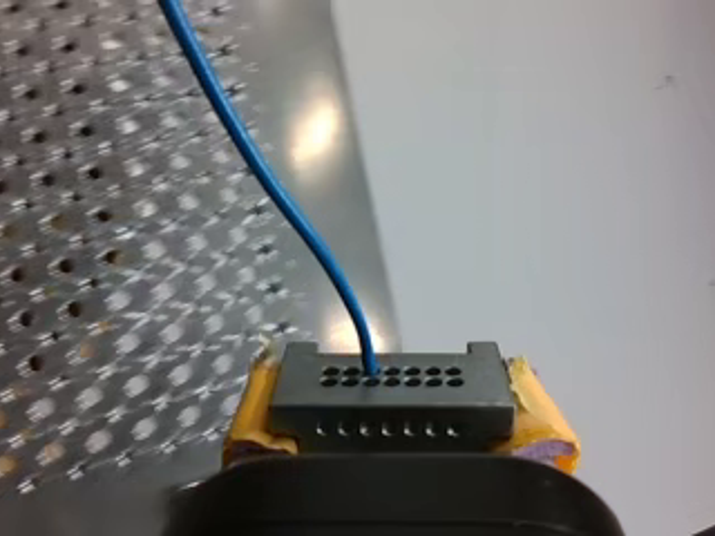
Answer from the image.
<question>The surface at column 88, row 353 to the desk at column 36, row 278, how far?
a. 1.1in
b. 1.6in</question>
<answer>b</answer>
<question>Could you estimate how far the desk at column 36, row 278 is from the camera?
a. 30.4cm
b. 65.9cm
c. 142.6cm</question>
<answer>a</answer>
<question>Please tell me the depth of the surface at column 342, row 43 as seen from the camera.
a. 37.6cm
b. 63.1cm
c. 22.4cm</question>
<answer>a</answer>
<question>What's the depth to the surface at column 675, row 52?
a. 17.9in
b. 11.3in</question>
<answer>a</answer>
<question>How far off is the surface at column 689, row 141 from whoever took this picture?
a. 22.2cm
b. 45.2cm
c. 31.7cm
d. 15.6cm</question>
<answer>b</answer>
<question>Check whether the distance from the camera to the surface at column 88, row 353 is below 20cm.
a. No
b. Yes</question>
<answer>a</answer>
